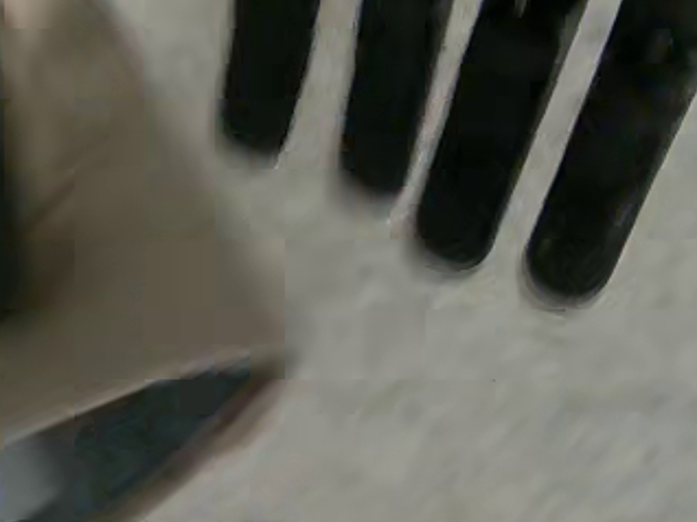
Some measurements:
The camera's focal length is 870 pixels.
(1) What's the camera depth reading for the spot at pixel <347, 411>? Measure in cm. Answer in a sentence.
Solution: In camera coordinates, the spot at pixel <347, 411> has a depth of 52.4 cm.
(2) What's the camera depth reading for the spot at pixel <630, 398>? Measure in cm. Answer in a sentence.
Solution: In camera coordinates, the spot at pixel <630, 398> has a depth of 50.2 cm.
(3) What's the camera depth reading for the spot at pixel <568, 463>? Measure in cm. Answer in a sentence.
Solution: In camera coordinates, the spot at pixel <568, 463> has a depth of 50.0 cm.
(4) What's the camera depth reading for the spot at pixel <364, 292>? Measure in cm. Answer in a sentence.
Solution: In camera coordinates, the spot at pixel <364, 292> has a depth of 53.5 cm.
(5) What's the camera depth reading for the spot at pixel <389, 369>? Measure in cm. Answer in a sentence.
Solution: In camera coordinates, the spot at pixel <389, 369> has a depth of 52.4 cm.
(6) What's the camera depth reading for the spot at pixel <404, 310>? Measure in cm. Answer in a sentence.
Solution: In camera coordinates, the spot at pixel <404, 310> has a depth of 53.0 cm.
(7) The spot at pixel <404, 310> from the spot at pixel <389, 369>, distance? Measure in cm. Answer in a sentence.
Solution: The real-world distance between the spot at pixel <404, 310> and the spot at pixel <389, 369> is approximately 3.7 cm.
